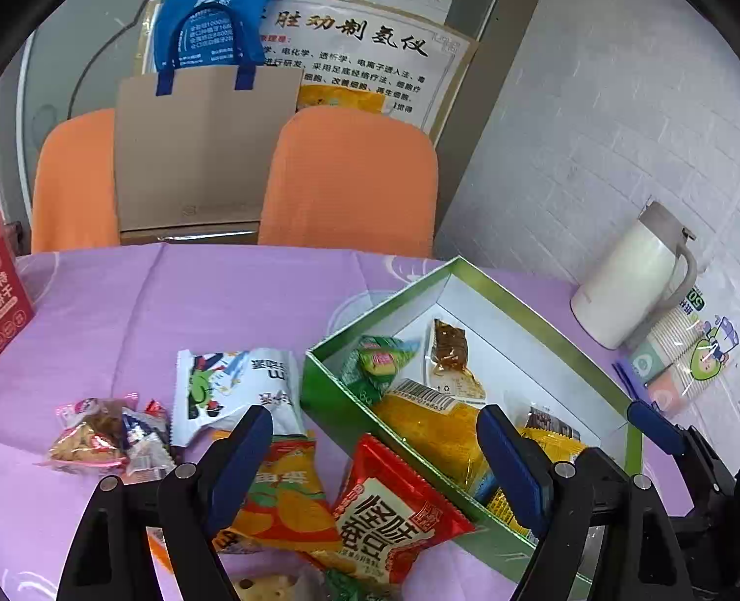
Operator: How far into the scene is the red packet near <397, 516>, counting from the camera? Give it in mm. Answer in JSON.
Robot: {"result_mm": 133}
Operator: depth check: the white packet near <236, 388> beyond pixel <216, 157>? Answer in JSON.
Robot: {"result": false}
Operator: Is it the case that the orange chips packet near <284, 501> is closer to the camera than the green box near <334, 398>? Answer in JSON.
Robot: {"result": true}
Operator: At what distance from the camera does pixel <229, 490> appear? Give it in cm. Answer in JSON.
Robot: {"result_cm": 6.6}
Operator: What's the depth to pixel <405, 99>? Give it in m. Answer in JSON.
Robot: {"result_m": 0.769}
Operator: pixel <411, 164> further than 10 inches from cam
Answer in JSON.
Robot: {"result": true}
